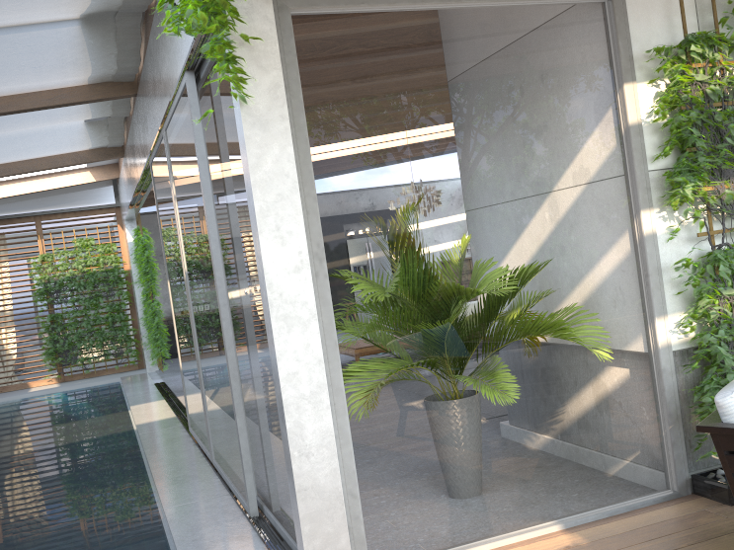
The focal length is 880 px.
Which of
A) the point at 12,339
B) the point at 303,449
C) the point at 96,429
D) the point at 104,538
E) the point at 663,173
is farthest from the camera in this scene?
the point at 12,339

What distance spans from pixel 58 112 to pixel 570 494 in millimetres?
7578

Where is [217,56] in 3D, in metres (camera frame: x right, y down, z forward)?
(-0.56, -0.82, 3.34)

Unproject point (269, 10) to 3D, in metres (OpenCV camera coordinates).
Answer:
(-0.42, -1.15, 3.84)

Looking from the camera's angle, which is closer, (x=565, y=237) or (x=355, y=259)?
(x=355, y=259)

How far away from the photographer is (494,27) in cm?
421

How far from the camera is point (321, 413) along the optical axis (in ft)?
12.7

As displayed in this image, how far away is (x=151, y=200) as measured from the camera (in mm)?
17743

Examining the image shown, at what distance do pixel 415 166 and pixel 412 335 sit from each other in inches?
31.0

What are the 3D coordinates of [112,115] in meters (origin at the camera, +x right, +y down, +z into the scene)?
(-2.97, -1.87, 10.40)

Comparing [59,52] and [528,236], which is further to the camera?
[59,52]

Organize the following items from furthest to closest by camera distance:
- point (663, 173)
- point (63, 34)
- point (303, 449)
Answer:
1. point (63, 34)
2. point (663, 173)
3. point (303, 449)

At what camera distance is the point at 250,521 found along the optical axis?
17.3 feet

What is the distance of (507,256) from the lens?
421cm

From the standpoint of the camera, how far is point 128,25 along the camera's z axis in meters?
7.34

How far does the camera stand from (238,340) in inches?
214

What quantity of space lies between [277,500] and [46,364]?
1232 centimetres

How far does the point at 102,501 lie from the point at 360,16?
4.39 meters

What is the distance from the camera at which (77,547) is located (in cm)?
555

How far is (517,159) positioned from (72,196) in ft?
44.9

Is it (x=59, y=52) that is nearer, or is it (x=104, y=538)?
(x=104, y=538)

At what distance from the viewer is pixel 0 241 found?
1660cm

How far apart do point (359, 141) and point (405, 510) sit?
5.60ft
